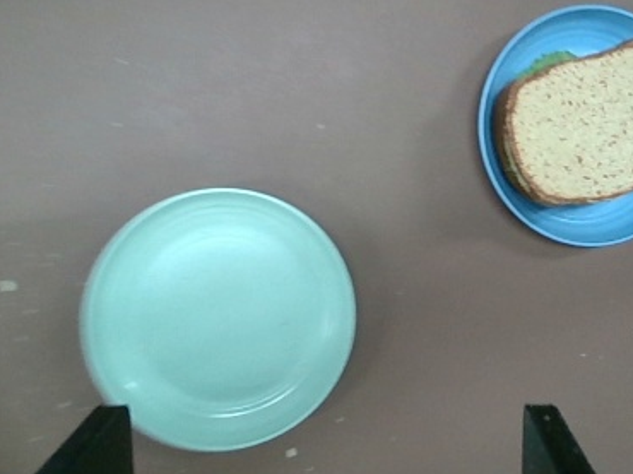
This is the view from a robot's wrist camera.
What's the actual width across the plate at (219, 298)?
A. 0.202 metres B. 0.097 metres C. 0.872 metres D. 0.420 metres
A

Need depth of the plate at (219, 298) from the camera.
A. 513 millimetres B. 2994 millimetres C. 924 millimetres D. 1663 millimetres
A

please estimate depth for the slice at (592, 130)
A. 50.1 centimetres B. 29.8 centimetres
A

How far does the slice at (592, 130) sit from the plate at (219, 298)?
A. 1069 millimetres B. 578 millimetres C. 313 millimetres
C

